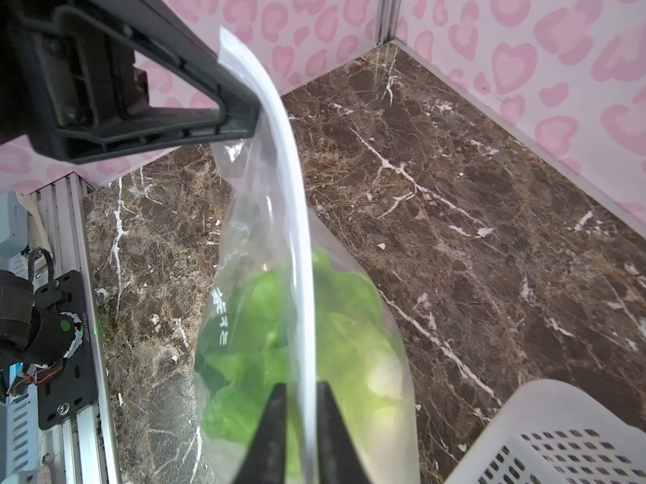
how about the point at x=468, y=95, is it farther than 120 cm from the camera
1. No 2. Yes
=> 1
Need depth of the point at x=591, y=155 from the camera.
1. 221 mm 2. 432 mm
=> 2
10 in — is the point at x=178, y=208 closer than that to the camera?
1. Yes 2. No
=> 2
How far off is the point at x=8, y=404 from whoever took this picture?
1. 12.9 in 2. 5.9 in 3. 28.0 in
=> 1
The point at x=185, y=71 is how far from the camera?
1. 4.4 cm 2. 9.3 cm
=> 2
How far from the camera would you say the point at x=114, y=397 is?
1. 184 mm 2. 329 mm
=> 2
